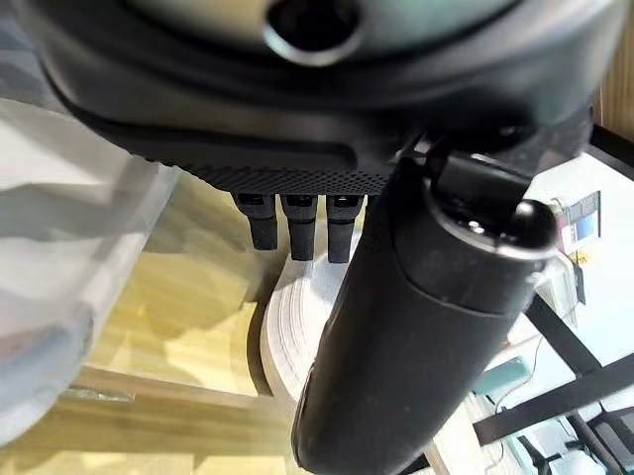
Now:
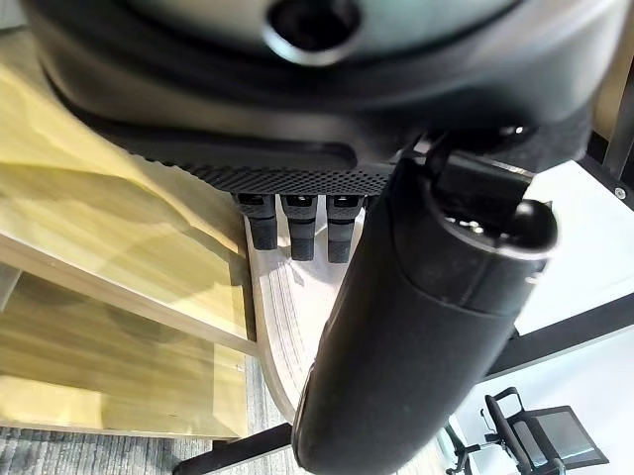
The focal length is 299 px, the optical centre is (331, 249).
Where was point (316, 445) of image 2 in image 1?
on the gripper
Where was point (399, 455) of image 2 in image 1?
on the gripper
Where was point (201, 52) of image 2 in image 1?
on the gripper
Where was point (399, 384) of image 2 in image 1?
on the gripper
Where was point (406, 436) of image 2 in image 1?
on the gripper
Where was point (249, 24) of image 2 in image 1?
on the gripper
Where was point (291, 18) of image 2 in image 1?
on the gripper
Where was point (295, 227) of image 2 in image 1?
on the gripper
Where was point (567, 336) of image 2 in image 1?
out of view
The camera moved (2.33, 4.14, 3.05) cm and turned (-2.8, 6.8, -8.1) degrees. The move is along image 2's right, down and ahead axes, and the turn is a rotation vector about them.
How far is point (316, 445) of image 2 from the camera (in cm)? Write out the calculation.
Match in image 1: it moves with the camera, so can't triangulate
Depth ≈ 7.9 cm
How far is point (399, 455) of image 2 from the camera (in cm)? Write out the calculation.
Match in image 1: it moves with the camera, so can't triangulate
Depth ≈ 7.4 cm
